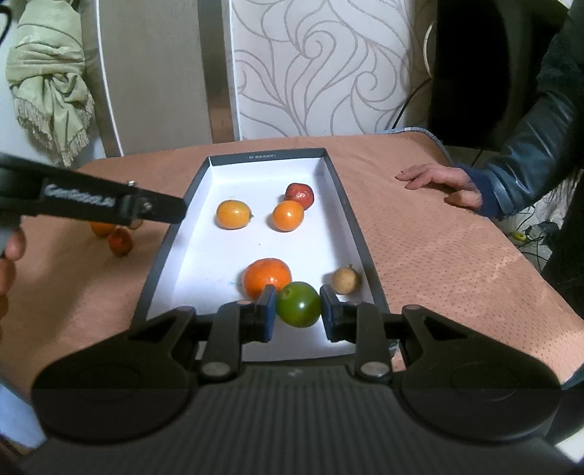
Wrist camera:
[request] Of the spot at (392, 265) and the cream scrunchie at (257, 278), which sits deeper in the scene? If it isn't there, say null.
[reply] null
[request] Find the white-floored box. Give the pixel, then the depth in cm. If it isn't there, say null.
[reply] (350, 234), 25.2 centimeters
[request] Locate the green fruit and estimate the distance from the camera (cm). If it isn't there, say null.
[reply] (298, 303), 13.1 centimeters
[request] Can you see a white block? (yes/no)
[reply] No.
[request] what is distance of the spot at (441, 318) to the camera
In cm, please.
[reply] About 7.7 centimeters.
[request] In this picture, how far from the camera is the tray at (339, 192) (cm)? If it isn't there, say null.
[reply] About 29.7 centimeters.
[request] Depth ordering question: the spot at (514, 106) in front of the spot at (215, 276) relative to the camera? (yes/no)
[reply] No.
[request] Find a tangerine. Give the pixel, then the depth in cm. If it isn't there, say null.
[reply] (265, 276), 19.8 centimeters
